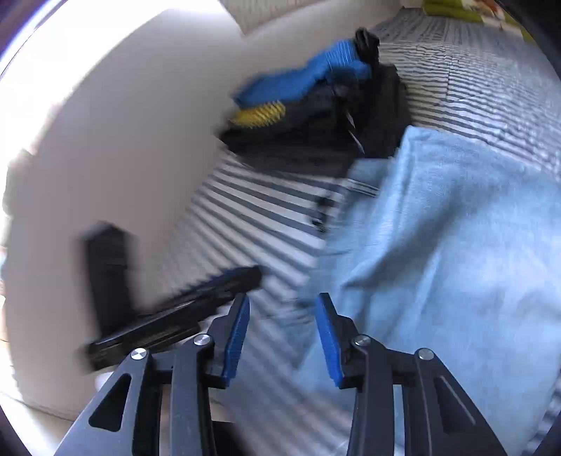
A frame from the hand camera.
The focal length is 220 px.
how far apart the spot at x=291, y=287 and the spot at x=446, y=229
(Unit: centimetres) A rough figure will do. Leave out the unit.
17
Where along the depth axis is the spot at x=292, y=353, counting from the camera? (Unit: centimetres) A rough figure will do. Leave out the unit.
20
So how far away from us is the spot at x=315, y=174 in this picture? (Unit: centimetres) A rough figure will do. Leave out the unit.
29
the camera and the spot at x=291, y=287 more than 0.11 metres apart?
yes
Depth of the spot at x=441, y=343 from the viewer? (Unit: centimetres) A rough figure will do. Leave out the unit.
13
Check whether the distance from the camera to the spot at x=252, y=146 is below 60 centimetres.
yes
